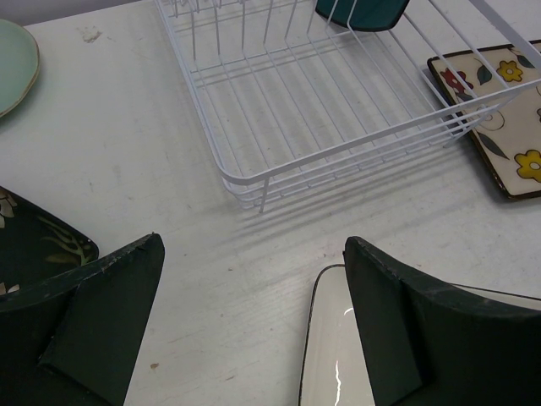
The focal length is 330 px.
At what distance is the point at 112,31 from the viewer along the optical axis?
461mm

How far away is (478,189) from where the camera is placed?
1.209 ft

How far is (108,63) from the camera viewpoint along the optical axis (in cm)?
43.6

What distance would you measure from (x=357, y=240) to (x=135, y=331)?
0.09 metres

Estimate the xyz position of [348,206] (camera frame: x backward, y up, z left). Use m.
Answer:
(-0.356, -0.001, -0.090)

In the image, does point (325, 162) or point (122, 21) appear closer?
point (325, 162)

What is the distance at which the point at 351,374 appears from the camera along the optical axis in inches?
10.80

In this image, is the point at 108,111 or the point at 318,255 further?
the point at 108,111

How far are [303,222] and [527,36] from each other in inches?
17.57

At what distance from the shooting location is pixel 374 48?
459mm

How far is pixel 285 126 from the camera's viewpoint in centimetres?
39.8

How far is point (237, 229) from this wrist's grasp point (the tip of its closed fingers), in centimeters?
19.4

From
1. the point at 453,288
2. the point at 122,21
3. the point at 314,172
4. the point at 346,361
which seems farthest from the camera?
the point at 122,21

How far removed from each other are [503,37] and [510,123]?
0.17 meters

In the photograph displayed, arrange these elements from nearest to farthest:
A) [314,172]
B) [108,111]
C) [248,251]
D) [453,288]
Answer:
[453,288], [248,251], [314,172], [108,111]

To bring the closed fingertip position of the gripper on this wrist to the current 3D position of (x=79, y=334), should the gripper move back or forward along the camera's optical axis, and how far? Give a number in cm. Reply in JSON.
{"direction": "back", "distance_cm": 6.4}

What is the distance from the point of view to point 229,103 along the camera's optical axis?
16.19 inches

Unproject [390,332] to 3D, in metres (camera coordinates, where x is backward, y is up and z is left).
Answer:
(-0.095, -0.036, -0.036)

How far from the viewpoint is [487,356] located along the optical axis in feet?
0.18

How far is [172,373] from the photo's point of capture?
0.936 feet

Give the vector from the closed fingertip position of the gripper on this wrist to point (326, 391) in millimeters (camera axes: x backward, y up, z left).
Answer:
(-117, -133, -56)

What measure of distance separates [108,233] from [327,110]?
0.29 m

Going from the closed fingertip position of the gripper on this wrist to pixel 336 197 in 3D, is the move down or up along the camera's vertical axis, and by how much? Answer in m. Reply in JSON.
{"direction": "up", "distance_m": 0.026}

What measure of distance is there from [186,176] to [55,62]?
25.7cm

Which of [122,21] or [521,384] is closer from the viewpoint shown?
[521,384]

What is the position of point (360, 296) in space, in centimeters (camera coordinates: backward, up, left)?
(-12.5, -3.4, -3.6)

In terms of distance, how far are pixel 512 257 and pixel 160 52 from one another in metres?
0.49
